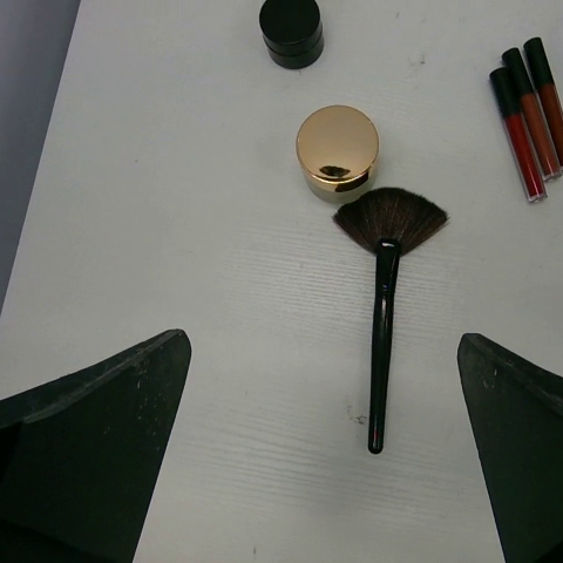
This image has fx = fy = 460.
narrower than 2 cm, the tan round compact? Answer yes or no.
No
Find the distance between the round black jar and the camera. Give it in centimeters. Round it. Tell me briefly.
33 cm from the camera.
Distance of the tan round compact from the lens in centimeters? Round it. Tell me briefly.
Maybe 30 cm.
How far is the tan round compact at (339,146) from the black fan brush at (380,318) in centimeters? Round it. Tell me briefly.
The distance is about 12 cm.
